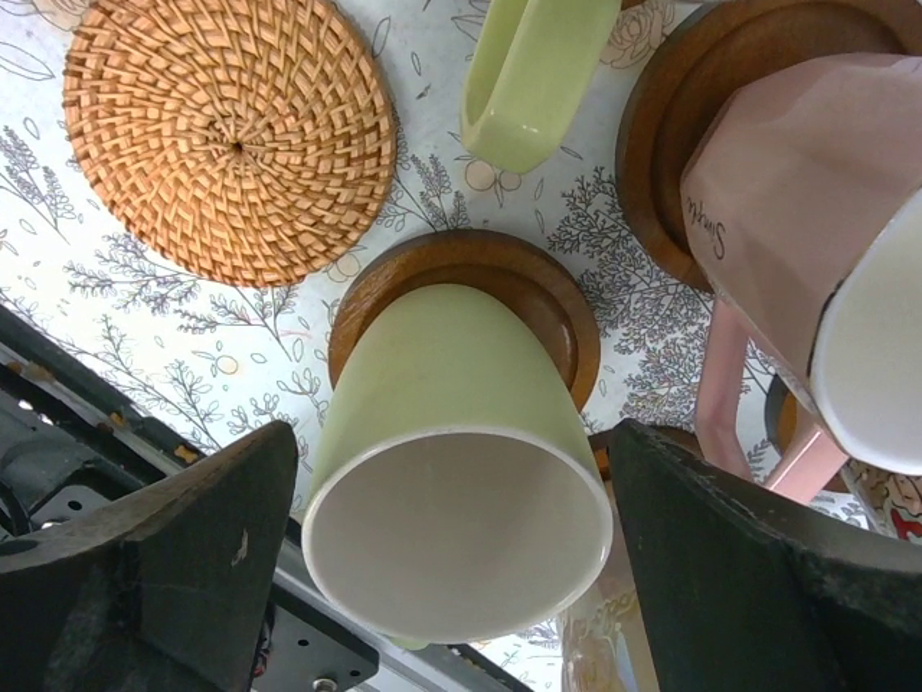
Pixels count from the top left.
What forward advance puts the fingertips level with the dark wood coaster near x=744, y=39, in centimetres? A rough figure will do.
12 cm.
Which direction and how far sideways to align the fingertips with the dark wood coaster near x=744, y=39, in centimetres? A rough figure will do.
9 cm right.
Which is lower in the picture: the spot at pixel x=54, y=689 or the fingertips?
The spot at pixel x=54, y=689.
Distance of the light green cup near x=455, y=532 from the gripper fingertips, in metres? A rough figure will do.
0.07 m.
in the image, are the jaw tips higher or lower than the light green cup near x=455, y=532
Higher.
